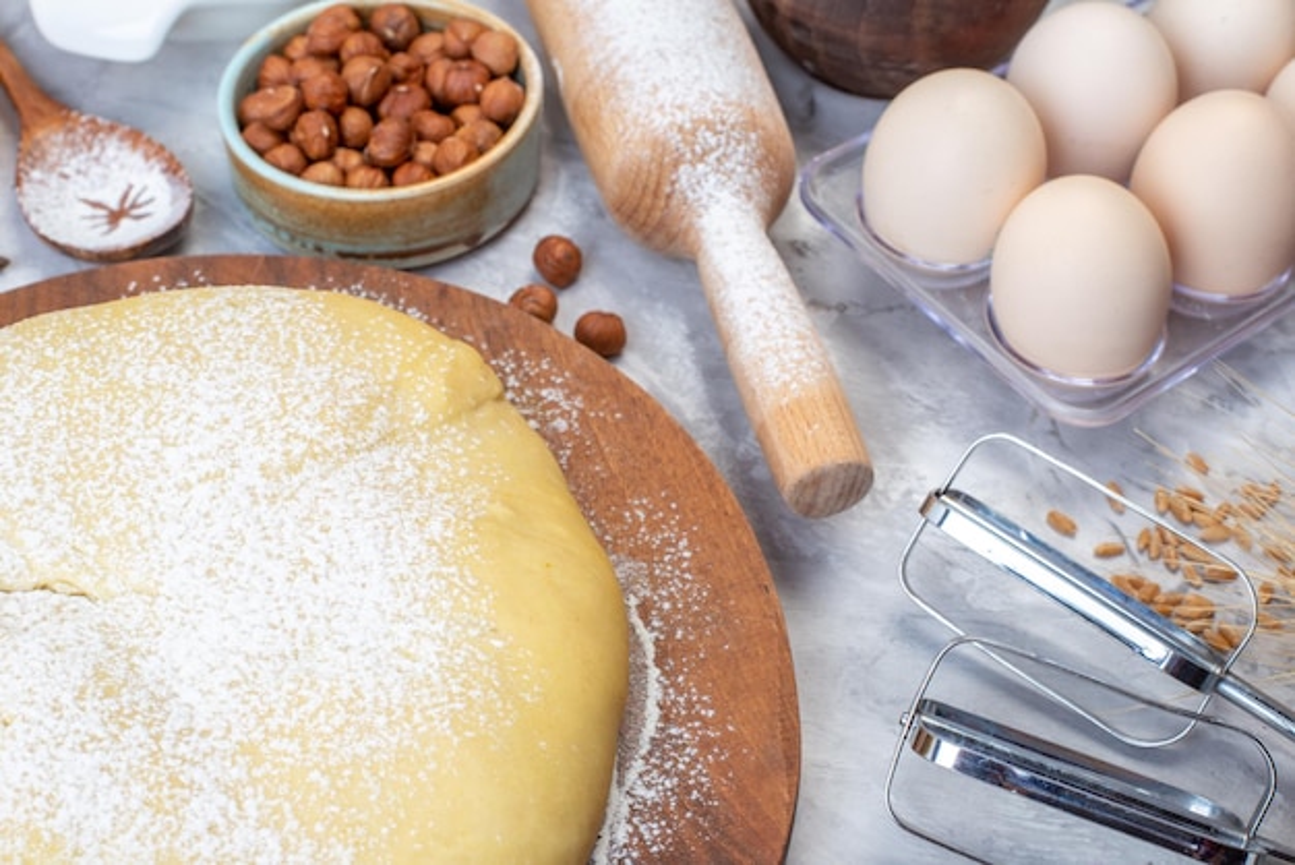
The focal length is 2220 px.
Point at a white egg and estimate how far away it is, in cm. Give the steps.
Position in the image: (1080, 280)
Edges: (1072, 174), (1091, 381)
Span in the image = √((1091 − 1072)² + (381 − 174)²) = 208 px
Physical span ≈ 5.1 cm
Distance = focal length × physical span ÷ span in the image = 2220 × 5.1 ÷ 208 = 54.4 cm
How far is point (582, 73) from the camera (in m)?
0.598
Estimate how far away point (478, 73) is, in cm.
60.2
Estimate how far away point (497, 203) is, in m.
0.601
